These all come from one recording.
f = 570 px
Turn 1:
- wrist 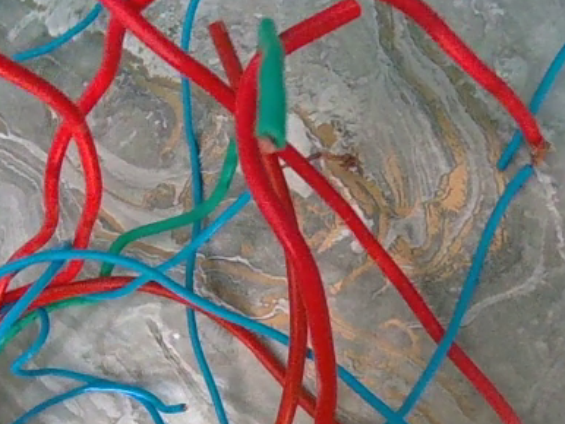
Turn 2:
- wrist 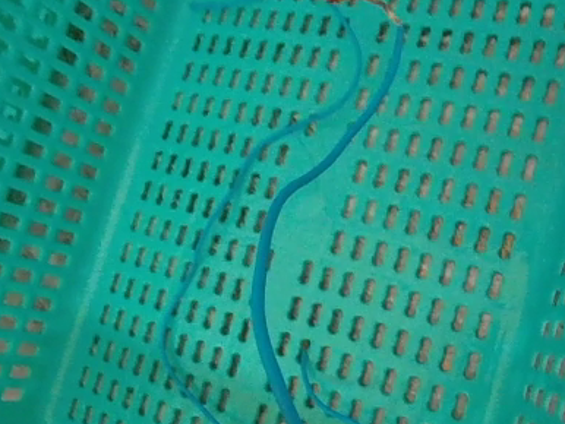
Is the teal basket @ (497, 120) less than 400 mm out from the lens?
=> yes
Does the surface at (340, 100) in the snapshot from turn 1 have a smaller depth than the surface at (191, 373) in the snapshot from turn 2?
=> yes
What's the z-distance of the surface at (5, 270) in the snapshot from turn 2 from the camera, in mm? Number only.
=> 244
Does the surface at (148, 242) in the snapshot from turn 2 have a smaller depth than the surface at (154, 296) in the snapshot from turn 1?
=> no
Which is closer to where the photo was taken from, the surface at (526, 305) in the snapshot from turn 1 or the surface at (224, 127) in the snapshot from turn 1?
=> surface at (526, 305) in the snapshot from turn 1
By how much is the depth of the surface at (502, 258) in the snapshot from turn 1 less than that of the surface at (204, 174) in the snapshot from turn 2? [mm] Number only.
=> 153
